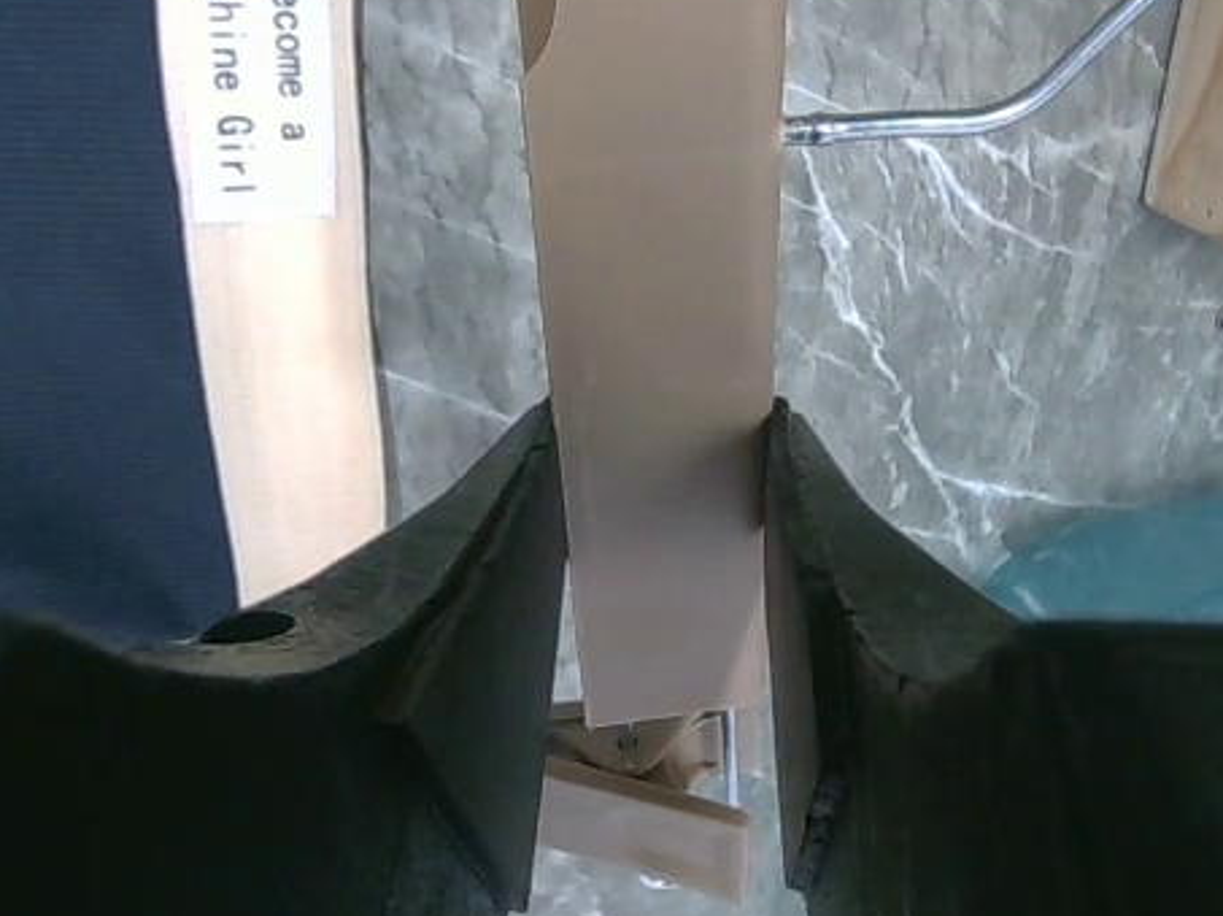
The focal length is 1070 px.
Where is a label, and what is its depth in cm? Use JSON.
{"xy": [255, 33], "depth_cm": 20.4}
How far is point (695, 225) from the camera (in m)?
0.116
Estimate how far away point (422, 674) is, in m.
0.064
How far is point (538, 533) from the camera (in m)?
0.103
